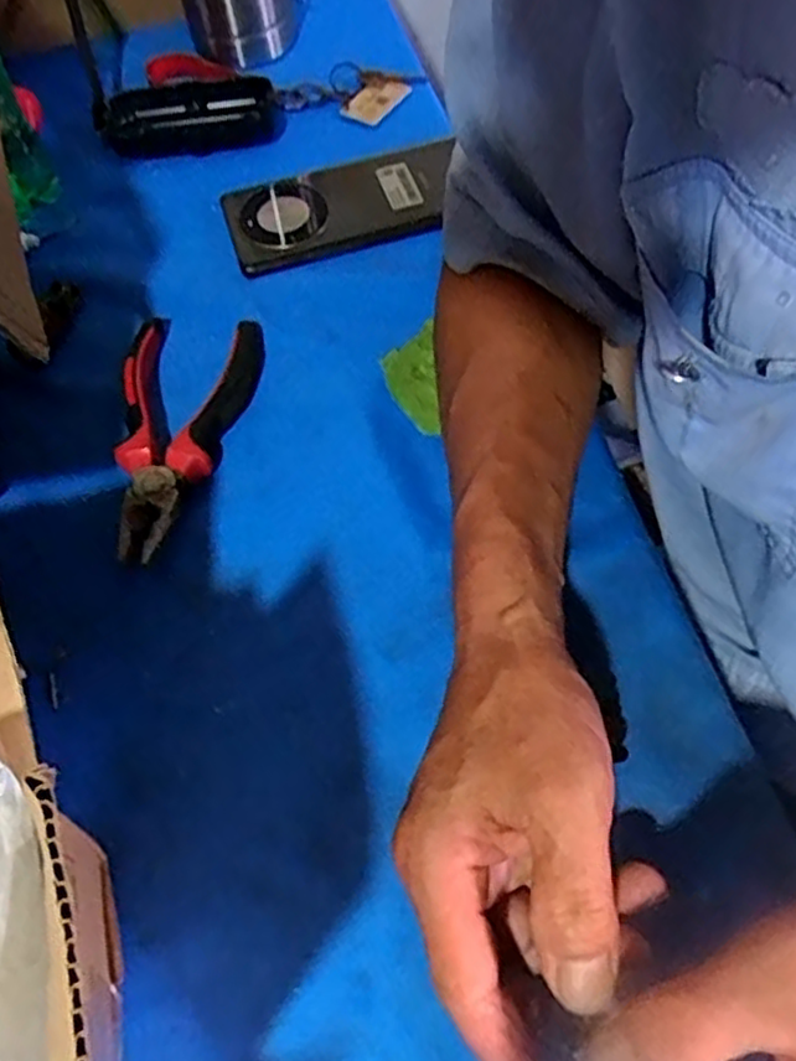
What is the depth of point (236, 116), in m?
0.543
